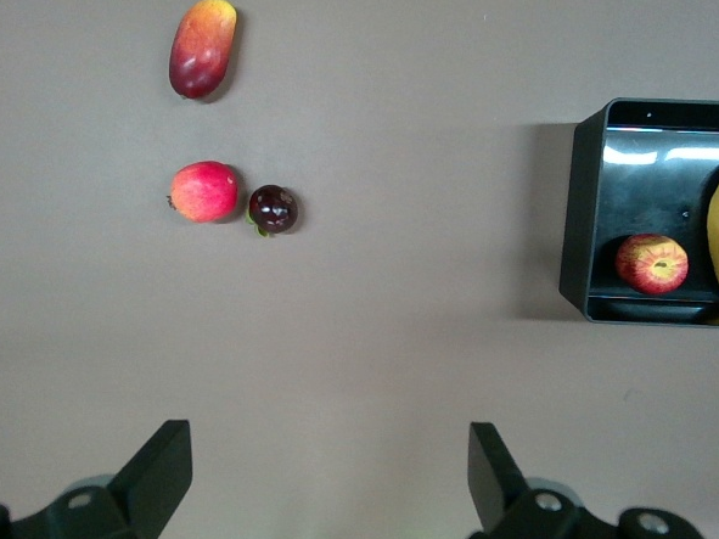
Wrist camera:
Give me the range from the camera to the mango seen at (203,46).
54.4 centimetres
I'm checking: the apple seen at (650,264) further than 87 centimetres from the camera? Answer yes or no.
No
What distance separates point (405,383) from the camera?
65.1 centimetres
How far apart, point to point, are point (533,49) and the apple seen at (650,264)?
29.5 centimetres
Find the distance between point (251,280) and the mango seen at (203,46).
29.2 centimetres
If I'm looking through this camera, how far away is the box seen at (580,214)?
54.8 centimetres
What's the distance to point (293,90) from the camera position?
59.6 centimetres
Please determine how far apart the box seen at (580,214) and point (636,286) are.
11.5 centimetres
